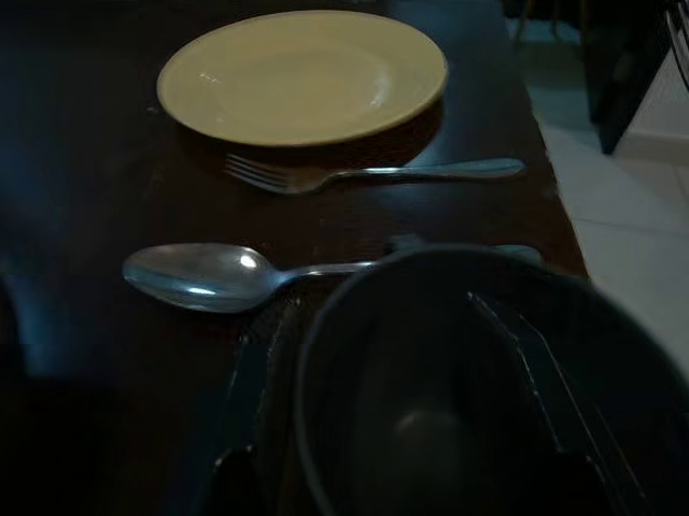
- The surface at [56, 312] is how far from the camera?
- 201 millimetres.
- Compute the depth of the surface at [427, 90] in camera coordinates.
- 277 millimetres.
- Please give distance of the surface at [337, 311] from the surface at [201, 114].
- 209 millimetres.
- Identify whichever of the surface at [201, 114] and the surface at [337, 311] lies farther from the camera.
- The surface at [201, 114].
